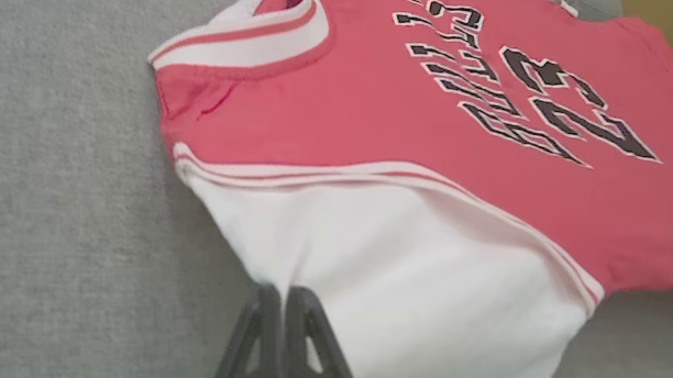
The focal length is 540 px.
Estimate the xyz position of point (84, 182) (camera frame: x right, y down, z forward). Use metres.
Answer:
(-0.078, -0.002, 0.161)

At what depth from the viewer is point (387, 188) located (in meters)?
0.168

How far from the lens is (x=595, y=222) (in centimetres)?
23.6

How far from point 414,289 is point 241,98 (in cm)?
10.1

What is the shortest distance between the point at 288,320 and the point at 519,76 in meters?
0.281

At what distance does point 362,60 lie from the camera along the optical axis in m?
0.259

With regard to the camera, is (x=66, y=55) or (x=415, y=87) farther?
(x=415, y=87)

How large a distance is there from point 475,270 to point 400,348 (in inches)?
1.51

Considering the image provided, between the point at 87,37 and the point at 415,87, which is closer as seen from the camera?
the point at 87,37

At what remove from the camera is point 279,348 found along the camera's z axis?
8.4 centimetres

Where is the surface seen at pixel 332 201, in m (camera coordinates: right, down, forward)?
(-0.001, 0.004, 0.157)

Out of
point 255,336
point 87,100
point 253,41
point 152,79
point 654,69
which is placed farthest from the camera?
point 654,69

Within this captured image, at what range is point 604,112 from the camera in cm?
34.9

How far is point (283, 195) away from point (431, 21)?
0.695ft

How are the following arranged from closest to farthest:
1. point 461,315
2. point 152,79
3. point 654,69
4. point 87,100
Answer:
point 461,315 → point 87,100 → point 152,79 → point 654,69

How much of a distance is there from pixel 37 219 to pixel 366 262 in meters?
0.094

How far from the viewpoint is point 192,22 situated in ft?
0.760

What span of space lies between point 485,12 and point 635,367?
24.0 cm

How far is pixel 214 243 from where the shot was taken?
0.170 meters

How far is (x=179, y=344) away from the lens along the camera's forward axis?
0.479ft

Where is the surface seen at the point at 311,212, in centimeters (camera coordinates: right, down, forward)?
(-0.7, 0.7, 15.1)

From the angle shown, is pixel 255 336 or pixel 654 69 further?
pixel 654 69

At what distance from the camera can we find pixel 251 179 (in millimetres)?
156
